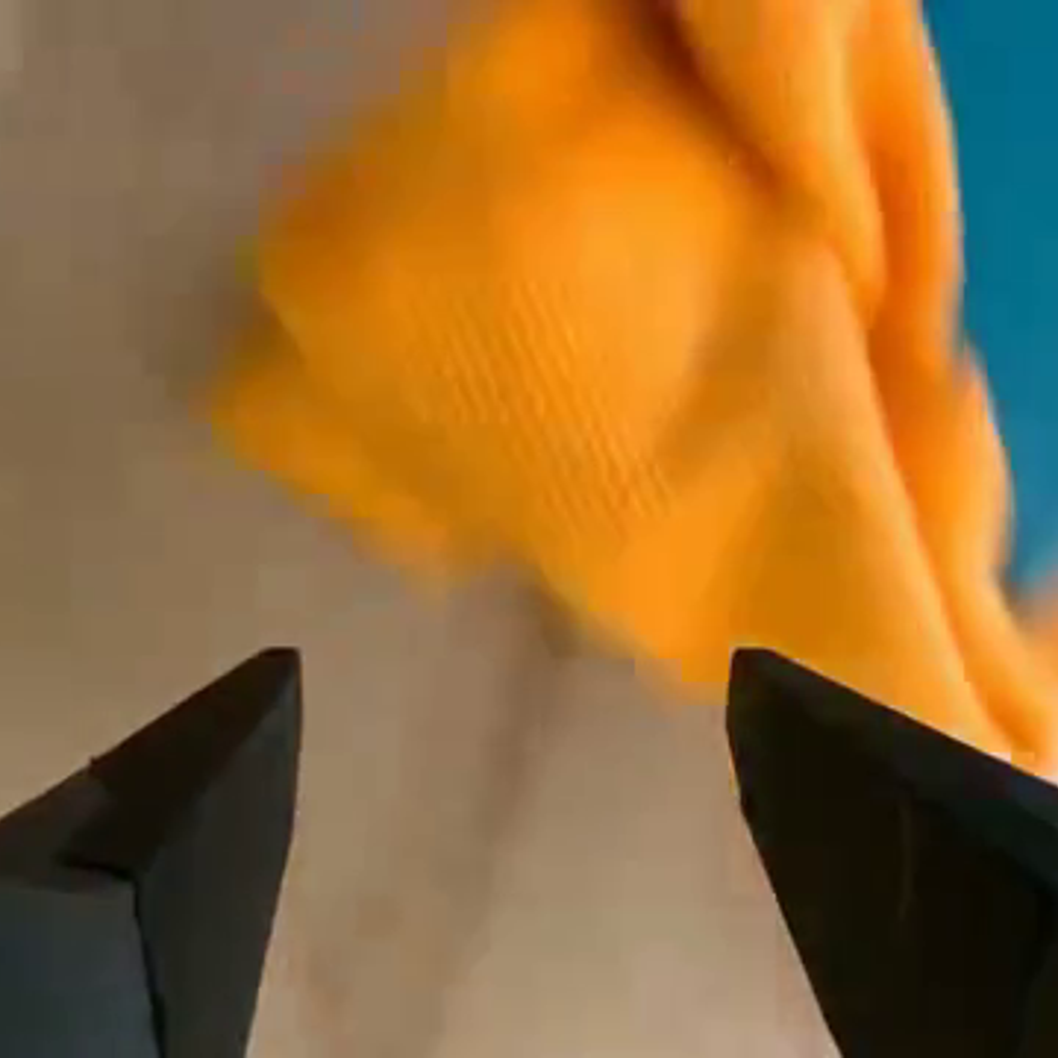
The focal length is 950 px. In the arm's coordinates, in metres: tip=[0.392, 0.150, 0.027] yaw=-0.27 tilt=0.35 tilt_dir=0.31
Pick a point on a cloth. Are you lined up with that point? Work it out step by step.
Cloth: pixel (595, 386)
Spot straight below the gripper: (445, 616)
Gap right in the image ~ 0.013 m
Gap up in the image ~ 0.035 m
Image right, in the arm's axes = (cos(yaw), sin(yaw)) = (cos(-0.27), sin(-0.27)) = (0.964, -0.267)
Image up, in the arm's axes = (-sin(yaw), cos(yaw)) = (0.267, 0.964)
Move = gap right * image right + gap up * image up = 0.013 * (0.964, -0.267) + 0.035 * (0.267, 0.964) = (0.022, 0.030) m
New position = tip + move = (0.392, 0.150) + (0.022, 0.030) = (0.414, 0.180) m
Length of the move = sqrt(0.022**2 + 0.030**2) = 0.037 m
Lined up (within 0.02 m)? 0.037 >= 0.02, so no
